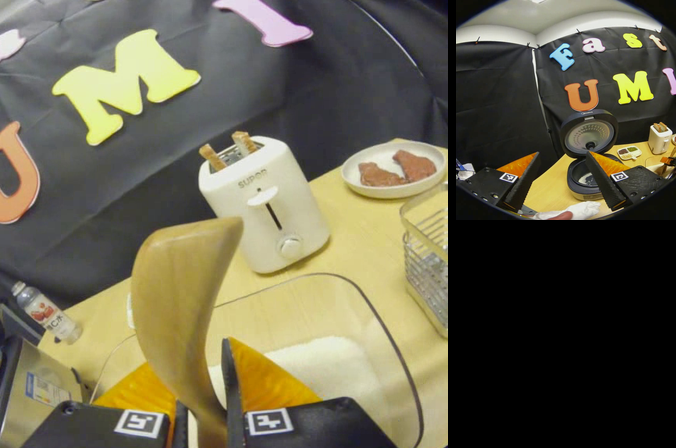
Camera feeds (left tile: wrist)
The estimated depth of the white toaster seen at (262, 204) from the camera is 278 mm.
The wooden spoon seen at (178, 302) has a depth from the camera of 67 mm.
Of the small bottle seen at (46, 314) and the surface at (325, 256), the camera is farther from the small bottle seen at (46, 314).
Measured in 3D, the distance from the white toaster seen at (262, 204) to the wooden spoon seen at (178, 302) is 224 mm.
The surface at (176, 386) appears at a camera distance of 71 mm.
Seen from the camera, the surface at (76, 233) lies at a depth of 626 mm.
